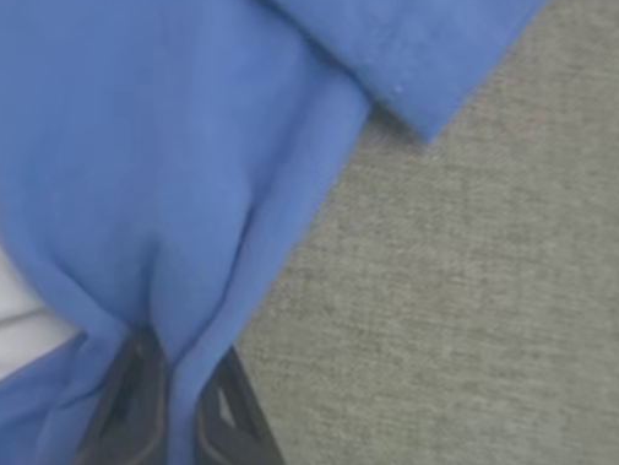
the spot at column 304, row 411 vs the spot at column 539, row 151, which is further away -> Of the spot at column 304, row 411 and the spot at column 539, row 151, the camera is farther from the spot at column 539, row 151.
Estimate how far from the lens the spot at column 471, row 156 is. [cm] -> The spot at column 471, row 156 lies at roughly 13.7 centimetres from the camera.
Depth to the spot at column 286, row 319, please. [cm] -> Judging by eye, the spot at column 286, row 319 is 11.5 centimetres from the camera.
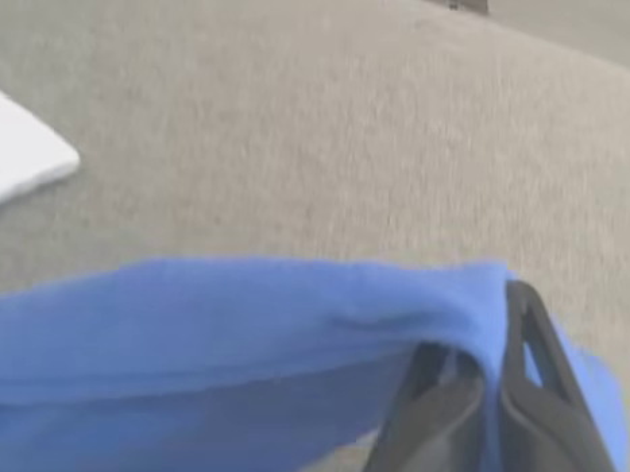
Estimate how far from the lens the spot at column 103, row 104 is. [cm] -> The spot at column 103, row 104 lies at roughly 27.5 centimetres from the camera.
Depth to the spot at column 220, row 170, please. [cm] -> Judging by eye, the spot at column 220, row 170 is 26.9 centimetres from the camera.
